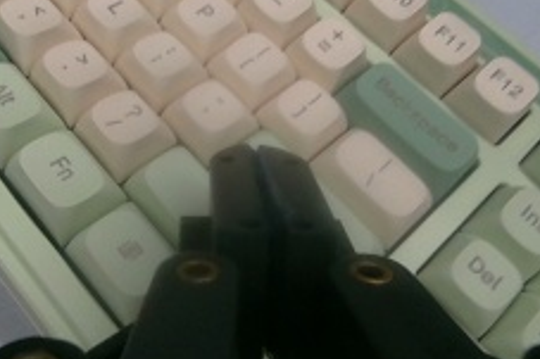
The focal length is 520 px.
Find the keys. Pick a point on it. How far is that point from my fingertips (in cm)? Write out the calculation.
Where the fingertips would meet: pixel (251, 206), depth: about 11.2 cm
Keys: pixel (124, 8), depth: about 13.4 cm
Forward = object depth - fingertip depth = 13.4 - 11.2 = 2.2 cm
Right of the fingertips: about -3.1 cm
Down from the fingertips: about -5.0 cm
Total distance = sqrt(forward^2 + right^2 + down^2) = sqrt(2.2^2 + (-3.1)^2 + (-5.0)^2) = 6.3 cm
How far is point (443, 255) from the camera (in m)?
0.118
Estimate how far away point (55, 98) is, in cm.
12.2
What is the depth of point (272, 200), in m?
0.084
